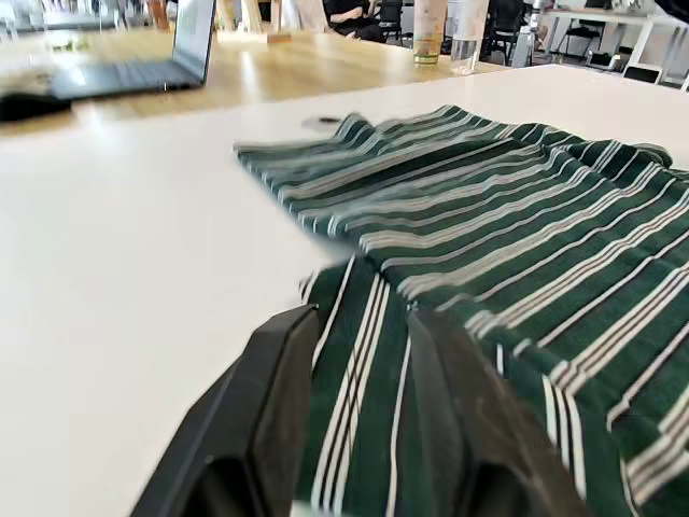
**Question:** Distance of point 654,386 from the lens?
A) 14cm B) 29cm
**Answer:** A)

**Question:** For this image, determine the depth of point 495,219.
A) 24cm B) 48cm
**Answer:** A)

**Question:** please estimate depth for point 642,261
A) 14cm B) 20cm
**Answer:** B)

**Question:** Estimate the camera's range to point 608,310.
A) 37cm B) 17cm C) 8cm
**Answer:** B)

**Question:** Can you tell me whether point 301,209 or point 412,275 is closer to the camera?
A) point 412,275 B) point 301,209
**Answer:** A)

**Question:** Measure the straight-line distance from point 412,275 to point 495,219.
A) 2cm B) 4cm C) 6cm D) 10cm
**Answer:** D)

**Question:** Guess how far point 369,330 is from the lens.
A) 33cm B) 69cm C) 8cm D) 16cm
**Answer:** D)

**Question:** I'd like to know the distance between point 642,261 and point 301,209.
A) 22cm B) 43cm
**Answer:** A)

